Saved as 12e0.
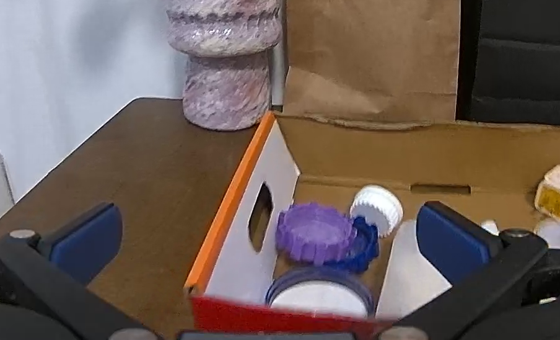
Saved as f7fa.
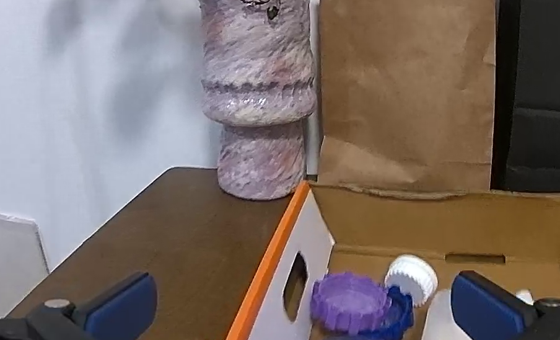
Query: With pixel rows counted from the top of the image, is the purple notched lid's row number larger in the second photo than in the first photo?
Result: yes
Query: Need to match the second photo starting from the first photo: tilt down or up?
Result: up
